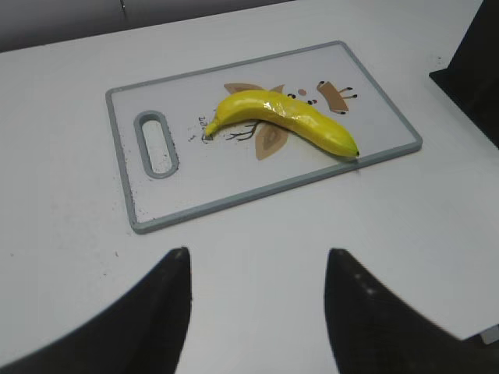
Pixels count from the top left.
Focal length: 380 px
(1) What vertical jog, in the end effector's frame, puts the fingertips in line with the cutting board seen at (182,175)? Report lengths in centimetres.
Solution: 8.6 centimetres down
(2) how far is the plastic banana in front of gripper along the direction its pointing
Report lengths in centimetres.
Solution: 35.8 centimetres
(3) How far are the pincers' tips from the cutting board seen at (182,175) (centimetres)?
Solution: 34.6 centimetres
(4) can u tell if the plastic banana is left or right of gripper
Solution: right
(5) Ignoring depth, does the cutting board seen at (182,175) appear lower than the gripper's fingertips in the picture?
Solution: no
